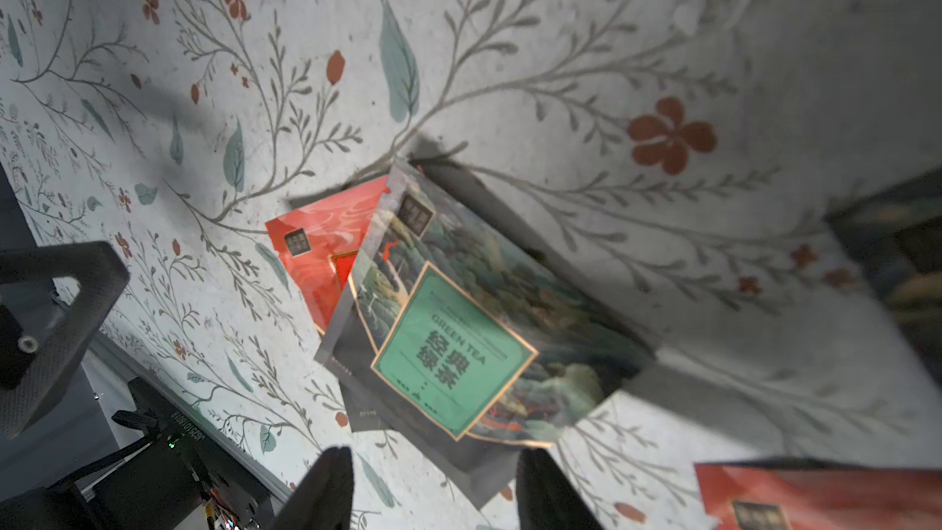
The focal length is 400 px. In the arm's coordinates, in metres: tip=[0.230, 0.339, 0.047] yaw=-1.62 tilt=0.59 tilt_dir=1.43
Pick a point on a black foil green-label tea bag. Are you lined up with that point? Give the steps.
Black foil green-label tea bag: pixel (454, 352)
Spot straight below the gripper: (496, 390)
Gap right in the picture ≈ -0.014 m
Gap up in the picture ≈ 0.008 m
Picture right, in the arm's axes = (cos(yaw), sin(yaw)) = (cos(-1.62), sin(-1.62)) = (-0.049, -0.999)
Picture up, in the arm's axes = (-sin(yaw), cos(yaw)) = (0.999, -0.049)
Move = gap right × picture right + gap up × picture up = -0.014 × (-0.049, -0.999) + 0.008 × (0.999, -0.049) = (0.009, 0.014) m
Goal = tip + move = (0.230, 0.339) + (0.009, 0.014) = (0.239, 0.353) m
Distance to move = √(0.009² + 0.014²) = 0.017 m
Lined up (within 0.02 m)? 0.017 < 0.02, so yes
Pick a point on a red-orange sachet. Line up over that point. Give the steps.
Red-orange sachet: pixel (319, 253)
Spot straight below the gripper: (496, 390)
Gap right in the picture ≈ -0.073 m
Gap up in the picture ≈ 0.021 m
Picture right, in the arm's axes = (cos(yaw), sin(yaw)) = (cos(-1.62), sin(-1.62)) = (-0.049, -0.999)
Picture up, in the arm's axes = (-sin(yaw), cos(yaw)) = (0.999, -0.049)
Move = gap right × picture right + gap up × picture up = -0.073 × (-0.049, -0.999) + 0.021 × (0.999, -0.049) = (0.025, 0.072) m
Goal = tip + move = (0.230, 0.339) + (0.025, 0.072) = (0.255, 0.411) m
Distance to move = √(0.025² + 0.072²) = 0.076 m
Lined up before the move (within 0.02 m)? 0.076 ≥ 0.02, so no
